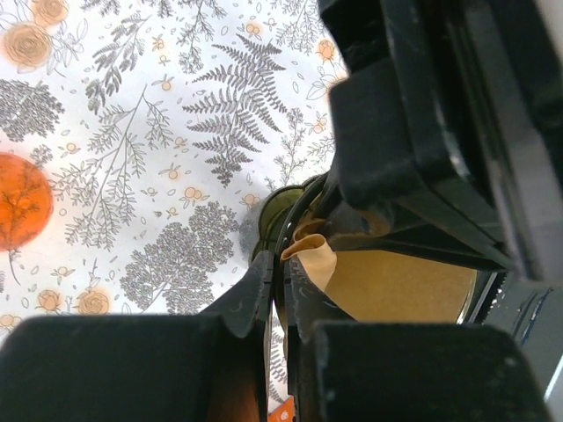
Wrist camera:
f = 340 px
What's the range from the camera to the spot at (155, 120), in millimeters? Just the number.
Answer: 338
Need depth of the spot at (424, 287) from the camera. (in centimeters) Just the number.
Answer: 17.2
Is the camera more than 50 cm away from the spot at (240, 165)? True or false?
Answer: False.
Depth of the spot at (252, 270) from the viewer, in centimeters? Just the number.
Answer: 11.7
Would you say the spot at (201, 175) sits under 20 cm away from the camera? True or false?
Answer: False.
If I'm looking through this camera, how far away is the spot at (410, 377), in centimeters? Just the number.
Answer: 3.0
